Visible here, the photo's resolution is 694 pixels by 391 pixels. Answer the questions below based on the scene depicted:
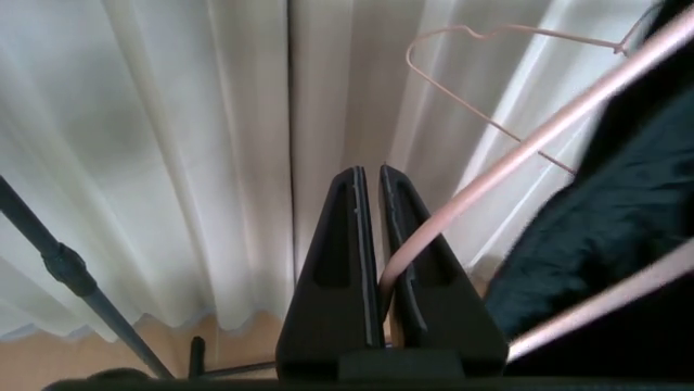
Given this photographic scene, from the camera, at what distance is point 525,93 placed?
0.743 metres

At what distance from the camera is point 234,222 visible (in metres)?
0.936

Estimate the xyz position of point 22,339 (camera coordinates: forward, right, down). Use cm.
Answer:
(115.1, -105.4, 46.9)

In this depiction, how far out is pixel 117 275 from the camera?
41.18 inches

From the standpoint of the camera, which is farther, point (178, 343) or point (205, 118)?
point (178, 343)

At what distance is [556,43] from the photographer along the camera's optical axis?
0.653 meters

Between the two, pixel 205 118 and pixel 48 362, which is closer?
pixel 205 118

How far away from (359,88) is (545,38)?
0.359 meters

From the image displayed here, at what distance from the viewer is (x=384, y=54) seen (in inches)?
27.07

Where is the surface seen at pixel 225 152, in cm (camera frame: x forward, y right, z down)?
(78.5, -26.4, -9.7)

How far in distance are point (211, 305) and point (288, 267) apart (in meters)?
0.338

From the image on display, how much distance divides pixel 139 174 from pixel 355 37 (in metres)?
0.551

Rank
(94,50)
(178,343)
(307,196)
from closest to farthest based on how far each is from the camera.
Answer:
(94,50)
(307,196)
(178,343)

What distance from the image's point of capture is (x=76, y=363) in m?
1.116

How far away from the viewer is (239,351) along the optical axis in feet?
3.926

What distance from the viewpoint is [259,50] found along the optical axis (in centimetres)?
60.7

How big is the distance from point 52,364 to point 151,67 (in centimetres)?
109.1

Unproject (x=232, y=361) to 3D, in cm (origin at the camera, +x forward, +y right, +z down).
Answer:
(117.2, -37.1, 54.9)

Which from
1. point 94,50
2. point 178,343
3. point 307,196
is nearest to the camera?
point 94,50

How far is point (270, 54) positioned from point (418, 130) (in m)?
0.418

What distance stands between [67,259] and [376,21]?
66.1 cm

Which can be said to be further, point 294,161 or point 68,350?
point 68,350

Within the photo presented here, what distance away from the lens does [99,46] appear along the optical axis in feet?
1.935
